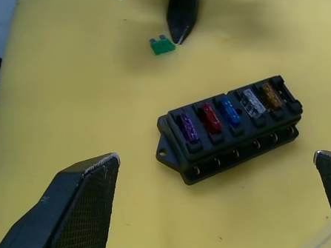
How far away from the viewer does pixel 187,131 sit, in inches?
6.8 in
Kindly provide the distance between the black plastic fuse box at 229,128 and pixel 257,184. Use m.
0.048 m
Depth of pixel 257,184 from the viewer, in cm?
19.1 cm
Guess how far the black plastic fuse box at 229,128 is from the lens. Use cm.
17.5 cm
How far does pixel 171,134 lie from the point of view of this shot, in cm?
18.2 cm
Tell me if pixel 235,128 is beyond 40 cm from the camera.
No
